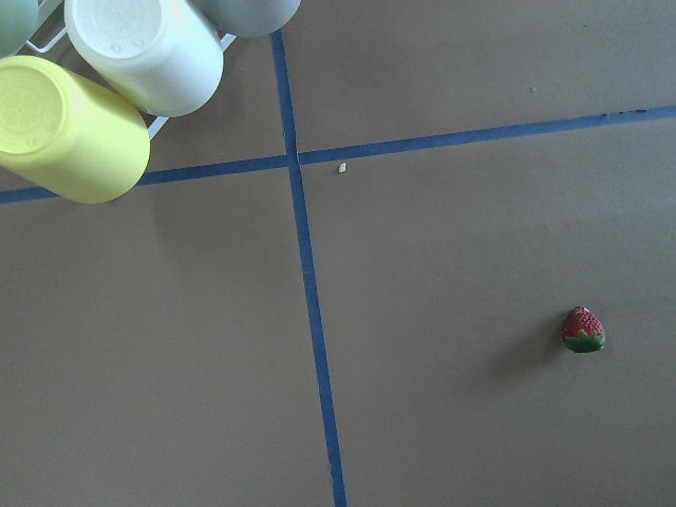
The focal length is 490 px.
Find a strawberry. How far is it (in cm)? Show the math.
Pixel: (583, 327)
Edges: (583, 306), (583, 352)
Apparent size = 352 - 306 = 46 px
Real size ≈ 3.6 cm
Distance from the camera = focal length · real size / apparent size = 490 · 3.6 / 46 = 38.3 cm
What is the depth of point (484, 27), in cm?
40.7
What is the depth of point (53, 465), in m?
0.389
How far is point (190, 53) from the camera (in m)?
0.266
